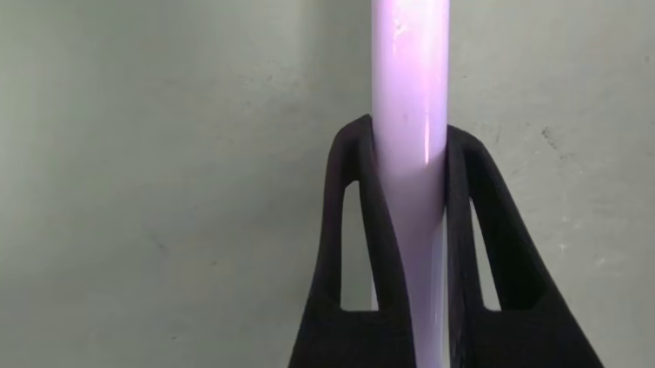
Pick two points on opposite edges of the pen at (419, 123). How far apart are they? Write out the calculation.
Real size ≈ 1.9 cm
Edge pixels: (373, 123), (446, 123)
Size in pixels = 446 - 373 = 73 px
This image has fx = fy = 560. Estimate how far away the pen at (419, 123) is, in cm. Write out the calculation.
Distance = focal length * real size / size in pixels = 560 * 1.9 / 73 = 14.6 cm
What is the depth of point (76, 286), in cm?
15.6
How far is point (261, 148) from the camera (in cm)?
15.3
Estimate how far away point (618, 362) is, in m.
0.155
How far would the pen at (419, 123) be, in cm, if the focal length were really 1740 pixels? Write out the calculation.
Distance = focal length * real size / size in pixels = 1740 * 1.9 / 73 = 45.3 cm
